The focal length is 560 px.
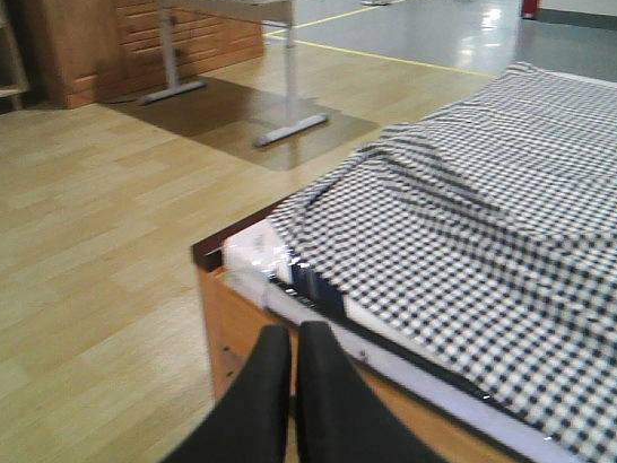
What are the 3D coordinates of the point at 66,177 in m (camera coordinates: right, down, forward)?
(-1.049, -0.232, 2.401)

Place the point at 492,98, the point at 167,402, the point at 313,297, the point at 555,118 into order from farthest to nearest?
the point at 492,98, the point at 555,118, the point at 167,402, the point at 313,297

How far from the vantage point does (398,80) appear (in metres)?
3.527

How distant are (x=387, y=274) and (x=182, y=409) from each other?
0.685m

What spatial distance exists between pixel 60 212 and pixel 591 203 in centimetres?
182.0

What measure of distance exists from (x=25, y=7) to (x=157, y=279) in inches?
82.01

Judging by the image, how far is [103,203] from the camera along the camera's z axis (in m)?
2.183

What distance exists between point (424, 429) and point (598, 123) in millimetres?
996

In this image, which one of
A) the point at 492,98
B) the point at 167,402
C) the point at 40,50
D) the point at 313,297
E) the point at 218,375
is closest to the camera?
the point at 313,297

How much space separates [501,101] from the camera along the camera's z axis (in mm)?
1582

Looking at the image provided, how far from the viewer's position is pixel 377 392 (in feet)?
2.784

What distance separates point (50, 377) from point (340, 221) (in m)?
0.883

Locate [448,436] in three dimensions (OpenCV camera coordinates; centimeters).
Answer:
(19.3, 28.4, 78.7)

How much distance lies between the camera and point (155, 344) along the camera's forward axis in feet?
4.877

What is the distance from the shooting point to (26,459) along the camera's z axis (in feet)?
3.911

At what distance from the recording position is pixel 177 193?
2250 millimetres

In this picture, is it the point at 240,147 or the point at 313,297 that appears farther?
the point at 240,147

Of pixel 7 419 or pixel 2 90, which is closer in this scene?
pixel 7 419

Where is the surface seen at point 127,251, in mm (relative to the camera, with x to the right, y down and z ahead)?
(-614, 68, 1883)

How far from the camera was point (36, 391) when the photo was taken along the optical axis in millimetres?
1356

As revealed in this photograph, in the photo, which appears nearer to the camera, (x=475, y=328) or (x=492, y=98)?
(x=475, y=328)

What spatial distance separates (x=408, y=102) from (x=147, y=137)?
4.758ft

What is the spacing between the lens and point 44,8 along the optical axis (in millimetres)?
2849
